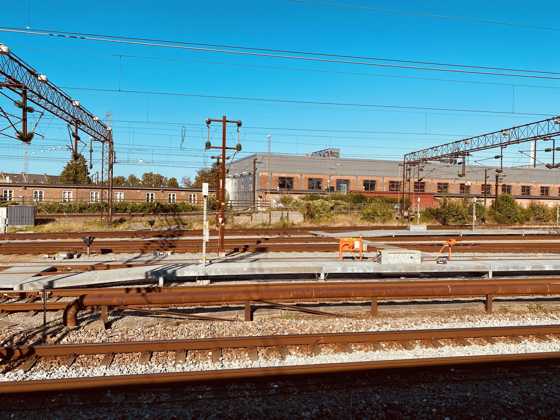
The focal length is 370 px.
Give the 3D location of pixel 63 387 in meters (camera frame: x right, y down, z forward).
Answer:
(-2.82, 2.31, 4.87)

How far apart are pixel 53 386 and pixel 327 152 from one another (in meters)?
62.4

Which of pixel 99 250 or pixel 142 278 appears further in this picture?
pixel 99 250

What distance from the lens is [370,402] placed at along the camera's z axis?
15.6ft

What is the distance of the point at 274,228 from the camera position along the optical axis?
29.0m

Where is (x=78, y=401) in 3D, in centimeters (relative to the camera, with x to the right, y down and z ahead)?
(-253, 241, 470)

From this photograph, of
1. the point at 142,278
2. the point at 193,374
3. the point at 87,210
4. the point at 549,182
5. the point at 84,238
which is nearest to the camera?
the point at 193,374

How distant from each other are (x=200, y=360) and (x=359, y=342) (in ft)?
8.94

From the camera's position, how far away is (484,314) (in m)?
8.29

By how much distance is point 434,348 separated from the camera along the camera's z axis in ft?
21.0

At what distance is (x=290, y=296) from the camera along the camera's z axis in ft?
24.7

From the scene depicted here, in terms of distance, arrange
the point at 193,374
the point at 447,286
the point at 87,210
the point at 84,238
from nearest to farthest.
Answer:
the point at 193,374, the point at 447,286, the point at 84,238, the point at 87,210

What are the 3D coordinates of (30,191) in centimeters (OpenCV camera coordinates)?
(-2962, -220, 4441)

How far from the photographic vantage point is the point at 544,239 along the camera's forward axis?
78.6ft

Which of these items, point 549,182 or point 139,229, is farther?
point 549,182

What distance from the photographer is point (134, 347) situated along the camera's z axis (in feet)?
19.8

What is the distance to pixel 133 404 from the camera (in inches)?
183

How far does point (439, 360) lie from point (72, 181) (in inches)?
2536

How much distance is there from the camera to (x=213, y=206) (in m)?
41.0

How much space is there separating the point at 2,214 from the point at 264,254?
921 inches

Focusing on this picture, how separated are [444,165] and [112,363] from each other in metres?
53.5

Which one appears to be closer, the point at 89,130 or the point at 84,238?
the point at 84,238

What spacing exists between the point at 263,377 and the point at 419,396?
2.09 metres
